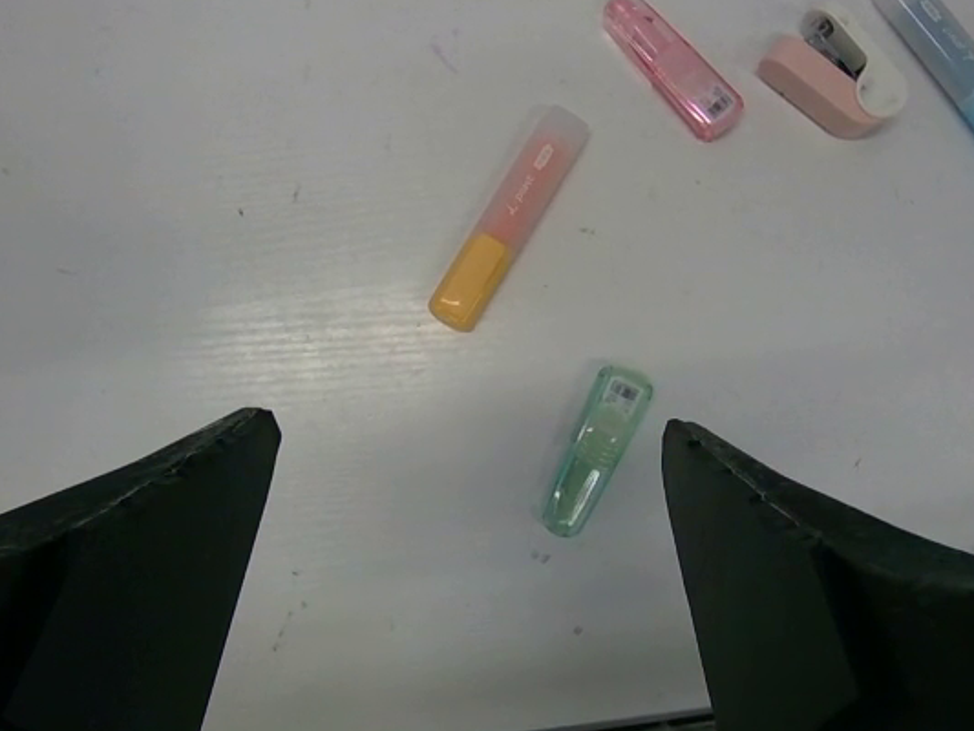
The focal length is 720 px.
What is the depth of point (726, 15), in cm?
36.0
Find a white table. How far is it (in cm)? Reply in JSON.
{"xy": [148, 127], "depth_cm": 34.7}
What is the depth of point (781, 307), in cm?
35.6
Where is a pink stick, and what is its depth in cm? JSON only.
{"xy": [675, 66], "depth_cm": 34.6}
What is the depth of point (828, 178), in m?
0.359
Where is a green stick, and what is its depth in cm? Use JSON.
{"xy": [598, 448], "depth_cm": 33.9}
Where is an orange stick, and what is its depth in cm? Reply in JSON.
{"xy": [510, 218], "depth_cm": 34.0}
